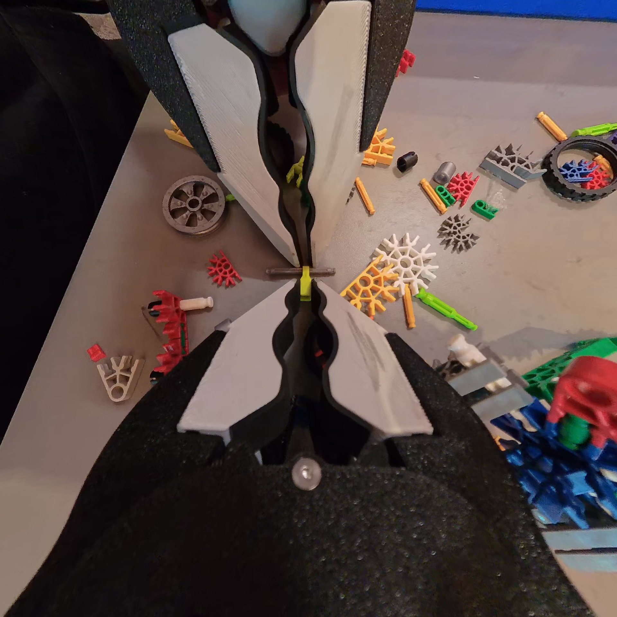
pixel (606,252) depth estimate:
156 millimeters
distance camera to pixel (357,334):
95 millimeters
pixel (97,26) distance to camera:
230 millimeters
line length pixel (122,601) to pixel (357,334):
80 millimeters
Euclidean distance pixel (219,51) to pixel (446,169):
136 millimeters
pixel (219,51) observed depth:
83 millimeters
